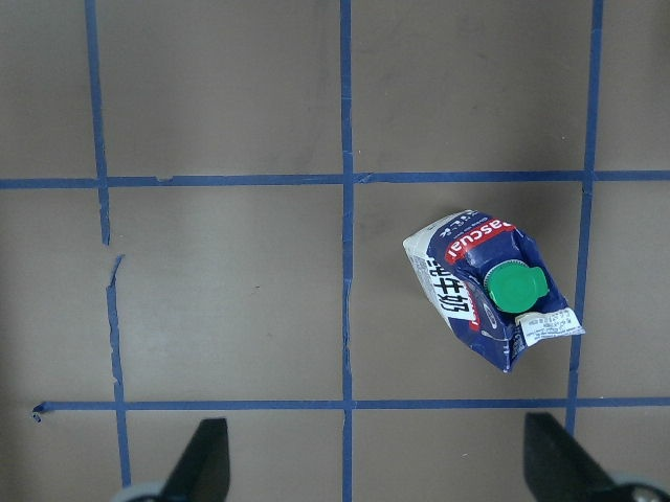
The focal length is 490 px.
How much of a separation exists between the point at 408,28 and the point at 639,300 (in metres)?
0.356

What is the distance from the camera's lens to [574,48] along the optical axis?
45.6cm

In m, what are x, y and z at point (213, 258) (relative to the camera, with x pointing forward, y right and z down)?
(0.492, -0.124, 0.006)

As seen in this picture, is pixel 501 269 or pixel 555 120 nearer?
pixel 501 269

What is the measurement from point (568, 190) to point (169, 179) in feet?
1.291

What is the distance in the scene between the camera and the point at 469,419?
1.701ft

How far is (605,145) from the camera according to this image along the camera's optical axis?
1.543 feet

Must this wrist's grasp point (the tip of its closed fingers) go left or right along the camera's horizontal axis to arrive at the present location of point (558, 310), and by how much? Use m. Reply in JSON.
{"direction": "right", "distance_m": 0.124}

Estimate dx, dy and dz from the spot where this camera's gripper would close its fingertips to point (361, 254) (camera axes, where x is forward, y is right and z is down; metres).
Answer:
(0.329, 0.013, -0.056)

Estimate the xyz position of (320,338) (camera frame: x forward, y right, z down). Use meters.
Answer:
(0.505, -0.016, 0.089)

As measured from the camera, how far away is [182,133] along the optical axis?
47.1cm

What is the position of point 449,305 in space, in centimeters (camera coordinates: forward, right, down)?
(37.9, 8.8, 4.2)

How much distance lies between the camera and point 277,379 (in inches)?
20.16

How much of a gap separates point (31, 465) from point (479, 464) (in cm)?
49.1

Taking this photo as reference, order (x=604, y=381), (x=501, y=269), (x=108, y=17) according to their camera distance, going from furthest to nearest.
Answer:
(x=604, y=381) → (x=108, y=17) → (x=501, y=269)

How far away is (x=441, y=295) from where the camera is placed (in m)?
0.385

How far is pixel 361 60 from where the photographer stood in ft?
1.506

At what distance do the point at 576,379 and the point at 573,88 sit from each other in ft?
0.968

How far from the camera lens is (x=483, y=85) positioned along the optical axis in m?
0.462

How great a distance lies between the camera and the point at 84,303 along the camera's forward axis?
0.501 metres

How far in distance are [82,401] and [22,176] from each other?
0.241 m

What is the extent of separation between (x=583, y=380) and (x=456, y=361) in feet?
0.445

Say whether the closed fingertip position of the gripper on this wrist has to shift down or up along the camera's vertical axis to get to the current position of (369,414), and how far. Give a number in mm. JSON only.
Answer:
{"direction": "down", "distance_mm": 115}

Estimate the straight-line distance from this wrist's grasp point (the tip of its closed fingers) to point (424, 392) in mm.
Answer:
373

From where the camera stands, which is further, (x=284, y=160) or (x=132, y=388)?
(x=132, y=388)

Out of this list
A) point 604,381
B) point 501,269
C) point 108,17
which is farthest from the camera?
point 604,381
